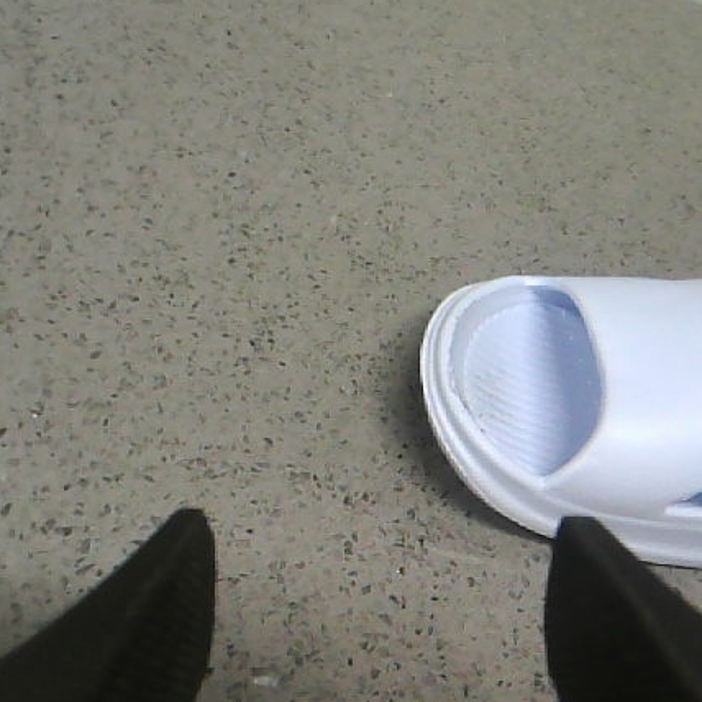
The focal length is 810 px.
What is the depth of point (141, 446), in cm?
22.4
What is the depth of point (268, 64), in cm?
34.2
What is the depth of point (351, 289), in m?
0.283
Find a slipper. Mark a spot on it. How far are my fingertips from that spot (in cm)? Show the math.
Where the fingertips would meet: pixel (386, 569), depth ≈ 11.6 cm
Slipper: pixel (692, 414), depth ≈ 23.1 cm
Ahead = object depth - fingertip depth = 23.1 - 11.6 = 11.5 cm
Right of the fingertips ≈ 8.7 cm
Down from the fingertips ≈ -1.2 cm
Distance = √(ahead² + right² + down²) = √(11.5² + 8.7² + (-1.2)²) = 14.5 cm
